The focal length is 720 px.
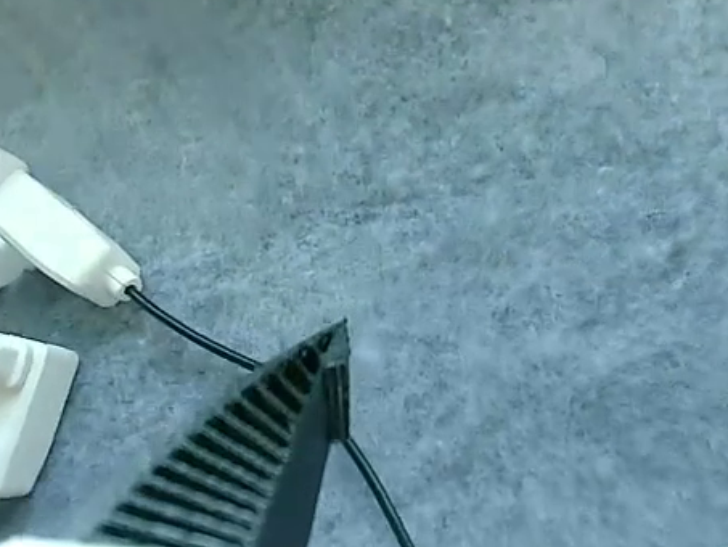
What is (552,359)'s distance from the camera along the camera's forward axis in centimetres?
20.8

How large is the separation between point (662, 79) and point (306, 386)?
0.171 m

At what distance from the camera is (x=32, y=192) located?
241mm

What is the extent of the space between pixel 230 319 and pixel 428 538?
9.1 centimetres

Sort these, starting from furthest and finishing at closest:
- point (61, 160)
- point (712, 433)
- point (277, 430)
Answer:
point (61, 160)
point (712, 433)
point (277, 430)

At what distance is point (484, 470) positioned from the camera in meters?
0.205

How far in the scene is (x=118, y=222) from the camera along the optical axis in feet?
0.855

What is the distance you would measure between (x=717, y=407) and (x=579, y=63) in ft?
0.374

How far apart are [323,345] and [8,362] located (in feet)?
0.475

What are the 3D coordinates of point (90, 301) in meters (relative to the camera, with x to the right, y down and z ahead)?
(-0.090, 0.009, 0.243)

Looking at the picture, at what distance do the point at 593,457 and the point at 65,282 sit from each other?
16.6 centimetres

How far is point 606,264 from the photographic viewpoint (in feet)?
0.696

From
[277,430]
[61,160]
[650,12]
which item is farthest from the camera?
[61,160]

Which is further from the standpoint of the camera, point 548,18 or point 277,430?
point 548,18

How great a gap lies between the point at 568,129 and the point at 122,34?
7.05 inches

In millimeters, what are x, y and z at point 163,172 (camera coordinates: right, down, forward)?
(-72, -36, 262)

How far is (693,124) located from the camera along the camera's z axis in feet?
0.714

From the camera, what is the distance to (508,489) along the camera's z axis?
20.2 cm

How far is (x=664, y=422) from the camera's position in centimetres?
19.7

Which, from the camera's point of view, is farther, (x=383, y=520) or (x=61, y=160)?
(x=61, y=160)

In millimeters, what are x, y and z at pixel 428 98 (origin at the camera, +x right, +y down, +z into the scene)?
(22, -59, 244)

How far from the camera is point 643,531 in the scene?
0.628 feet

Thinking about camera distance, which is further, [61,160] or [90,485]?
[61,160]
